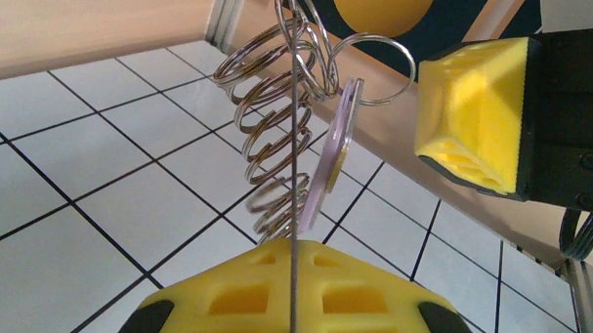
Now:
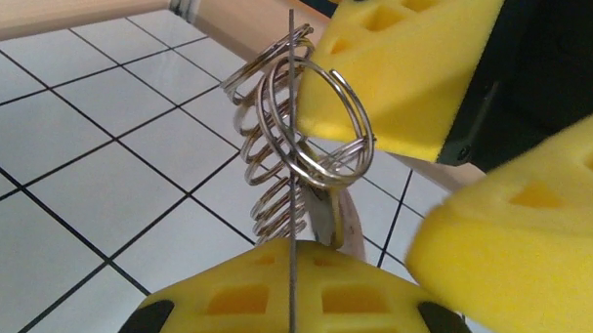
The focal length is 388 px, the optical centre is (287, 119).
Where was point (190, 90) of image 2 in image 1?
[224, 116]
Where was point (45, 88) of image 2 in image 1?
[93, 112]
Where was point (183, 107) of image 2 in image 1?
[217, 132]
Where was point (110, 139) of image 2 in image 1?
[150, 160]
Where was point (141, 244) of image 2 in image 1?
[177, 260]
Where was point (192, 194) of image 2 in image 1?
[225, 215]
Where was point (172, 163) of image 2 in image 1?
[206, 185]
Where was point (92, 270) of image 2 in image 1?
[131, 283]
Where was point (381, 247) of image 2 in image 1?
[409, 275]
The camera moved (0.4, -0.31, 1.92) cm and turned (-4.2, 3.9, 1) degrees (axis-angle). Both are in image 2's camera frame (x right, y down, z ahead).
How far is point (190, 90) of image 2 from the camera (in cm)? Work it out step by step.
Same point in image 1: (224, 116)
Lens distortion: small
Corrected for the turn = (224, 116) rotated by (4.2, -3.9, -1) degrees = (196, 89)
Shift in x = 196 − 190 = 6 px, too small to triangulate
Depth ≈ 52.4 cm
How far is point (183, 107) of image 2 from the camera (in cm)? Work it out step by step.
Same point in image 1: (217, 132)
Lens distortion: small
Corrected for the turn = (217, 132) rotated by (4.2, -3.9, -1) degrees = (189, 105)
Shift in x = 189 − 183 = 6 px, too small to triangulate
Depth ≈ 48.9 cm
